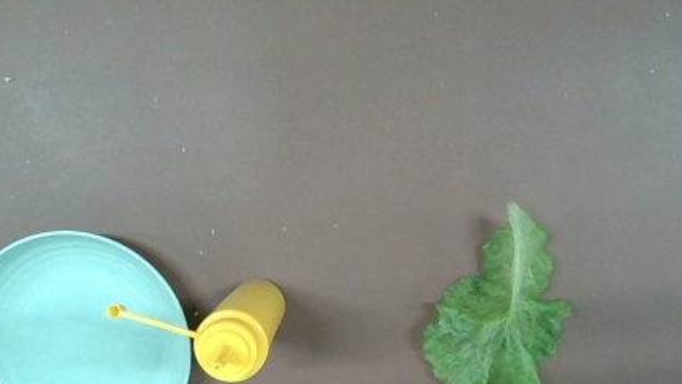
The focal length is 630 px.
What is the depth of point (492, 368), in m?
0.532
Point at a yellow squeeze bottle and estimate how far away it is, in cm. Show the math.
Position in the image: (237, 331)
Edge pixels: (218, 306), (267, 355)
Span in the image = √((267 − 218)² + (355 − 306)²) = 69 px
Physical span ≈ 4.5 cm
Distance from the camera = focal length × physical span ÷ span in the image = 630 × 4.5 ÷ 69 = 41.1 cm
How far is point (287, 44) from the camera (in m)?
0.508
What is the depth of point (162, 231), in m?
0.529
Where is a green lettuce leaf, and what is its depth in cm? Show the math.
Position in the image: (489, 341)
Edge pixels: (453, 282), (559, 332)
Span in the image = √((559 − 453)² + (332 − 282)²) = 117 px
Physical span ≈ 10.2 cm
Distance from the camera = focal length × physical span ÷ span in the image = 630 × 10.2 ÷ 117 = 54.9 cm
